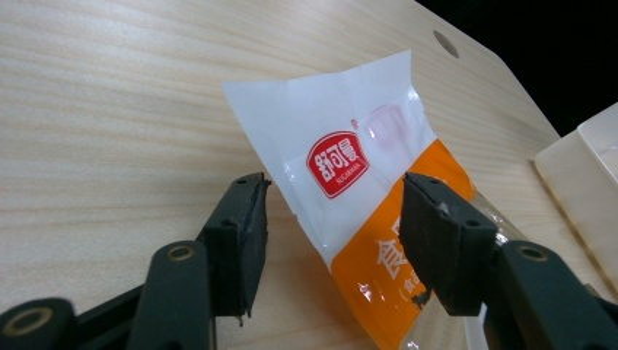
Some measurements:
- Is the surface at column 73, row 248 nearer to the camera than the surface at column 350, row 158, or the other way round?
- the surface at column 73, row 248
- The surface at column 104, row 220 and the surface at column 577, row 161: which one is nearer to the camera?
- the surface at column 104, row 220
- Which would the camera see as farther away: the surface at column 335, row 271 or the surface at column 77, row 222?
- the surface at column 335, row 271
